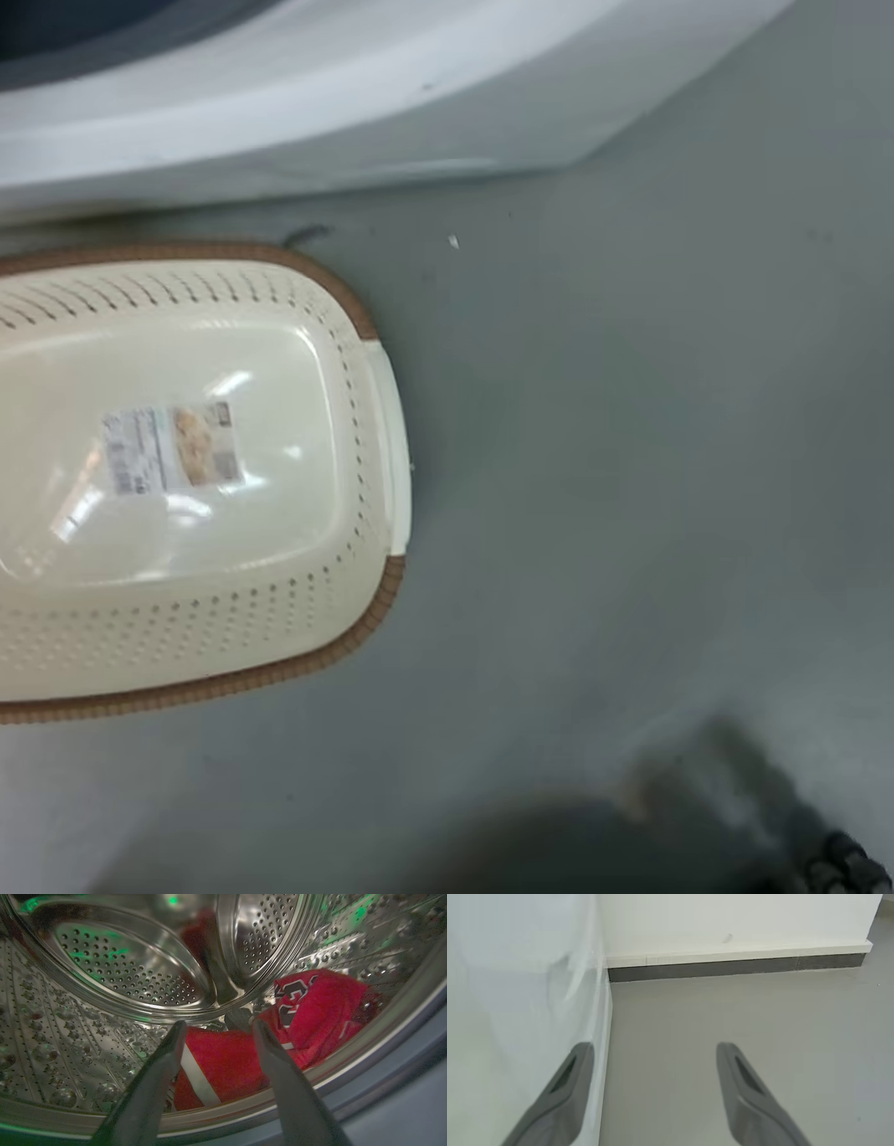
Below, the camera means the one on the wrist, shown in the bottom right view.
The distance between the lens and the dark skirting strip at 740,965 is 85.7 centimeters.
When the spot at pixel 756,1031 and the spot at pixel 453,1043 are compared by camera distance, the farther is the spot at pixel 756,1031.
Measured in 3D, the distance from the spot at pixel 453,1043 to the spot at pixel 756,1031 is 60.6 centimeters.
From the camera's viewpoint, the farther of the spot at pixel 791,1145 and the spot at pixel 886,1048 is the spot at pixel 886,1048.
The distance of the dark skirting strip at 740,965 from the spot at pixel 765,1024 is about 21.0 centimeters.
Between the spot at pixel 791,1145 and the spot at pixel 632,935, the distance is 77.7 centimeters.
